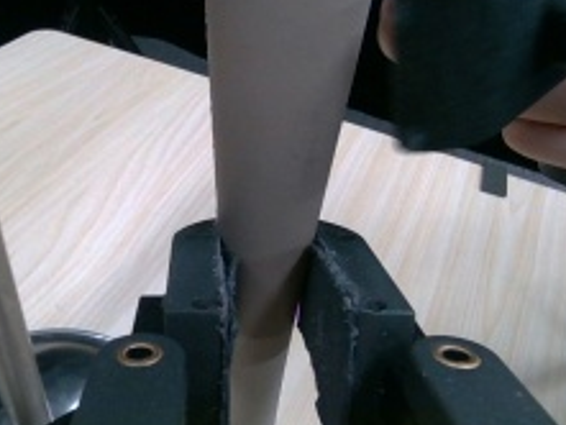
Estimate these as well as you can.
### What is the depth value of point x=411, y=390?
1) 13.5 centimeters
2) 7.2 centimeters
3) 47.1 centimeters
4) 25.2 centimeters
2)

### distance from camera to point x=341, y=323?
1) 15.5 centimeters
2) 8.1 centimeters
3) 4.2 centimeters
2)

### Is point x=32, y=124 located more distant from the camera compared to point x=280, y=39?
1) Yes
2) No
1)

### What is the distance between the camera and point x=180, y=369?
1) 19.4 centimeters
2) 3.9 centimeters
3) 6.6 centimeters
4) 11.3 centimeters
3)

